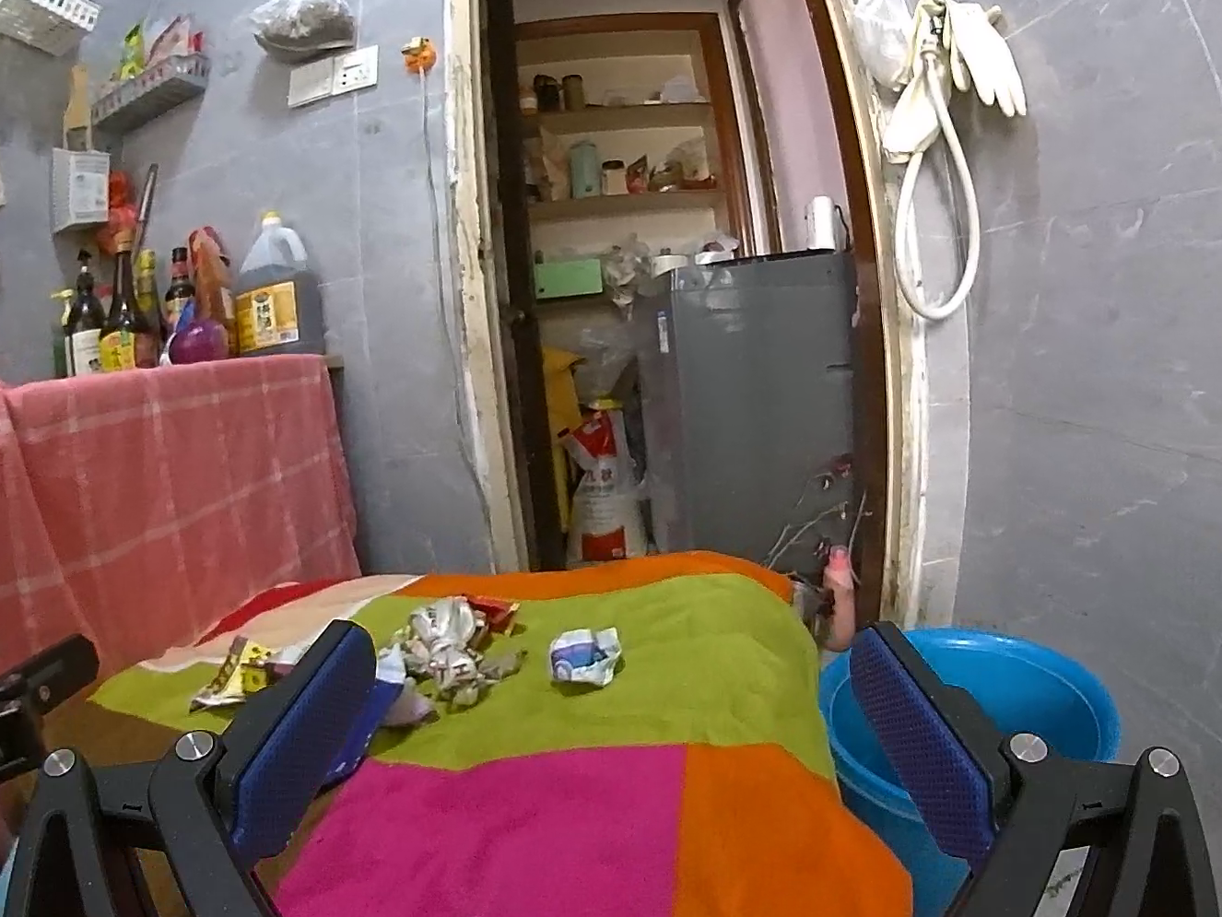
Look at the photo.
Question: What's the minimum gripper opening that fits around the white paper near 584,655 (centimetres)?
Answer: Approximately 4 centimeters.

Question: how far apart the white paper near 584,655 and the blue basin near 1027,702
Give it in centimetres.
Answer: About 42 centimeters apart.

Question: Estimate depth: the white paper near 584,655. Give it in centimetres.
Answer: It's about 32 centimeters away.

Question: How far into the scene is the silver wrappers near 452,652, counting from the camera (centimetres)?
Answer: Looks like 33 centimeters.

